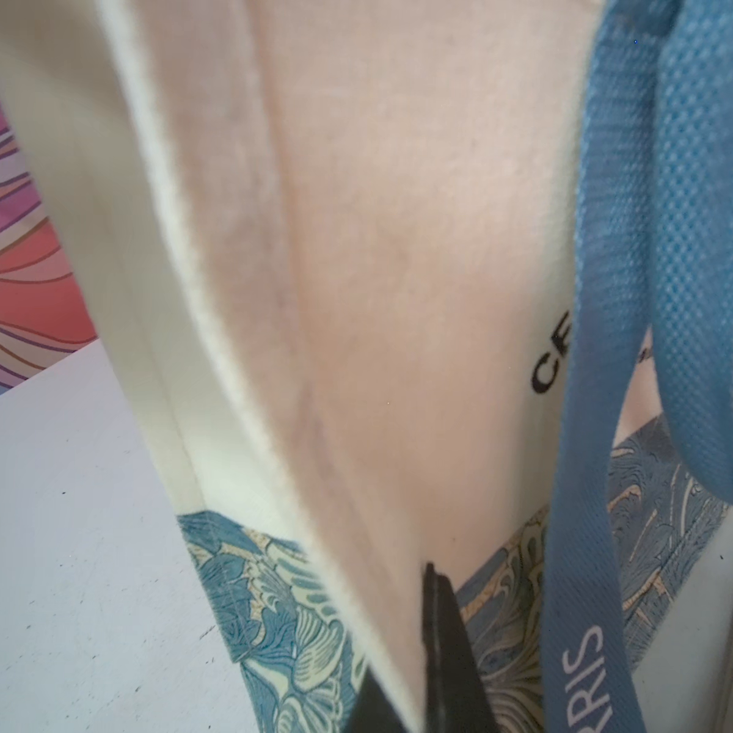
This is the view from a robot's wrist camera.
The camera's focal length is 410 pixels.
Prompt: The bag located at (x=320, y=250), relative to the gripper: left side or right side?
Response: Left.

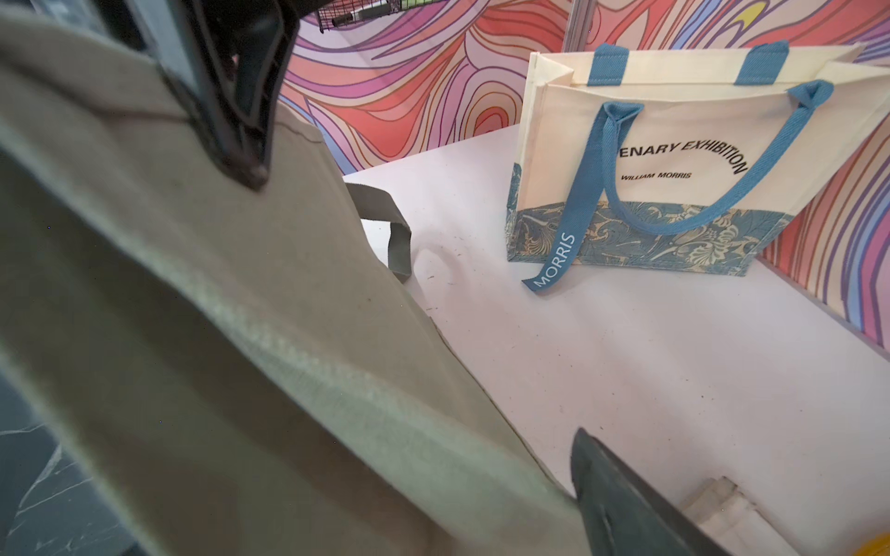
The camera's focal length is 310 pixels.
Prompt: The bag located at (x=678, y=149), relative to the gripper: left side or right side?
Response: Right.

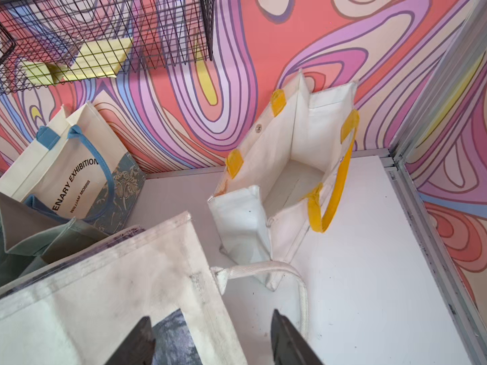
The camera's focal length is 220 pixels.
Prompt: The canvas bag located at (x=77, y=304), relative to the gripper: left side or right side?
Response: Left.

